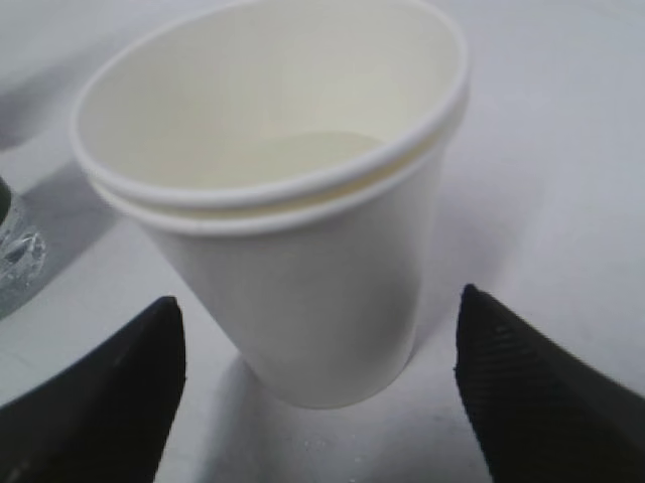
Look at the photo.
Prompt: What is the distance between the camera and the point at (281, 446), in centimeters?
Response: 12.9

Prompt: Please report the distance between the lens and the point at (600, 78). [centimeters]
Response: 22.5

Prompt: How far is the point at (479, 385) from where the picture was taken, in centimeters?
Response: 10.7

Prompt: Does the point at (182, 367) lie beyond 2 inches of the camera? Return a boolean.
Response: true

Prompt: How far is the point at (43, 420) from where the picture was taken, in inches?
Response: 2.8

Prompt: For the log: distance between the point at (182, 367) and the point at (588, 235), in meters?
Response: 0.131

